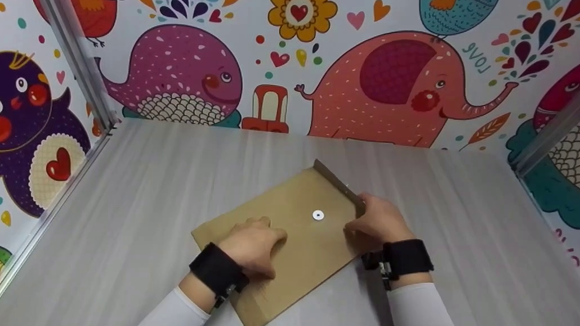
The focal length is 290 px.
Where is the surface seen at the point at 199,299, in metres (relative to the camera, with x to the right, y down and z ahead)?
(-0.133, 0.201, 0.418)

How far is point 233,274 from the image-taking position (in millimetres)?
447

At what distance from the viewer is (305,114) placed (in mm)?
814

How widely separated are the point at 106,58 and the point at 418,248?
2.687ft

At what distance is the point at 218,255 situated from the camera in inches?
17.56

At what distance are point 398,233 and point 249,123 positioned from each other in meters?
0.50

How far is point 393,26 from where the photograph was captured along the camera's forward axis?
2.123 feet

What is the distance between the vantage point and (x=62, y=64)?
66.7cm

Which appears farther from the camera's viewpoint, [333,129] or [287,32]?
[333,129]

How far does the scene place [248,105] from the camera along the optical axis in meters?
0.80

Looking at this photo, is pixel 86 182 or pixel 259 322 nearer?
pixel 259 322

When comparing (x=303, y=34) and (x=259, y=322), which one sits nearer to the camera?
(x=259, y=322)

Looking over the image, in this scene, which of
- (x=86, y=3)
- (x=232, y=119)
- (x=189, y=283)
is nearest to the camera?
(x=189, y=283)

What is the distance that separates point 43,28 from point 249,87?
0.47 meters

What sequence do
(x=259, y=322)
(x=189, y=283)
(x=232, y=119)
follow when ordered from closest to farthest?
(x=189, y=283), (x=259, y=322), (x=232, y=119)

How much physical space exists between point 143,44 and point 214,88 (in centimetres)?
19.3

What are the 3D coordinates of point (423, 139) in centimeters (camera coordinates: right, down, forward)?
(37.3, -6.6, 86.3)

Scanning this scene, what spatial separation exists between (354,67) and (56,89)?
70.8cm

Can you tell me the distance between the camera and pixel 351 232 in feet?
2.10

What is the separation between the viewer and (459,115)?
795 mm

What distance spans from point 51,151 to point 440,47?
3.020ft

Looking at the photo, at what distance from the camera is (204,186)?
2.277 feet

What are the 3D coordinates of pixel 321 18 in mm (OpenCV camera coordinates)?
(66, -306, 639)
